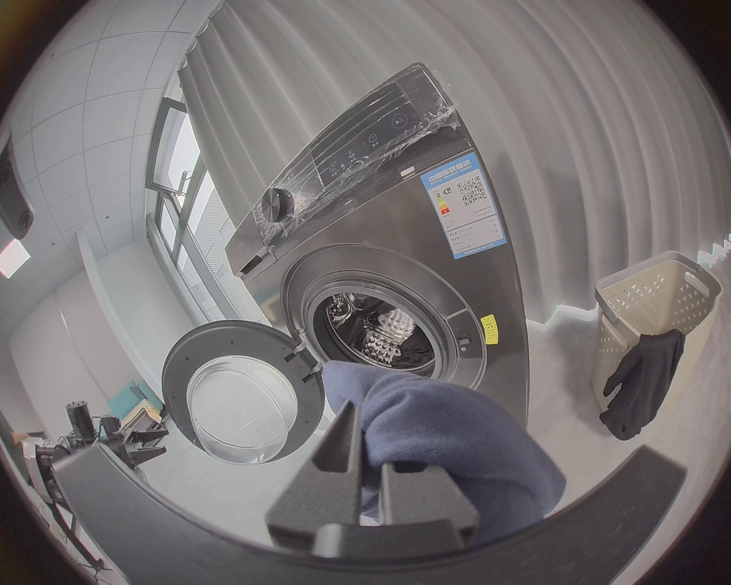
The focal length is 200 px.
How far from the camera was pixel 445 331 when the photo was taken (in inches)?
12.22

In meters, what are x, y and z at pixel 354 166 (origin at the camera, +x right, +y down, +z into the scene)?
(-0.015, -0.154, 0.218)

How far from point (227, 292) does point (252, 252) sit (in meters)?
2.405

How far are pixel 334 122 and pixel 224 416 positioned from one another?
2.189 feet

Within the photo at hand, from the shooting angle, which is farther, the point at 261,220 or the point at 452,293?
the point at 261,220

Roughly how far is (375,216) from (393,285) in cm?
10.9

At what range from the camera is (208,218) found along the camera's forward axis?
1741 mm

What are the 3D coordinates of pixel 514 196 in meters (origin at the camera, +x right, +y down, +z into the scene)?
(0.516, -0.329, 0.547)

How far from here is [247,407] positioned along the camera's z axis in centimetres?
39.6

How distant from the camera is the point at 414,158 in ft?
0.641

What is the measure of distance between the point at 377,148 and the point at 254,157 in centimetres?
104.5

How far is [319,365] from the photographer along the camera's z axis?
516 mm

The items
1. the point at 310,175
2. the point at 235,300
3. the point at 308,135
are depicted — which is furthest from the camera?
the point at 235,300

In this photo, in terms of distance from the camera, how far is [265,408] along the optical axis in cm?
39.2

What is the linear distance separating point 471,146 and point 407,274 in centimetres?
18.3

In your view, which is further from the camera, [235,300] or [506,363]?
[235,300]

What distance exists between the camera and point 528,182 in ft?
1.682

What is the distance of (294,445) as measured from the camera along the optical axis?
0.482m

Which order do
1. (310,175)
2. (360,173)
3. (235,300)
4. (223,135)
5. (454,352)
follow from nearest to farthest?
(360,173), (310,175), (454,352), (223,135), (235,300)

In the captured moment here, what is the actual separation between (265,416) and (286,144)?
1.054 m

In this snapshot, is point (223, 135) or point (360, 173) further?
point (223, 135)

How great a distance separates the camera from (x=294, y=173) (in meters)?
0.269

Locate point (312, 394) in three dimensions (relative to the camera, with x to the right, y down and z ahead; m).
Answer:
(-0.150, 0.284, 0.495)
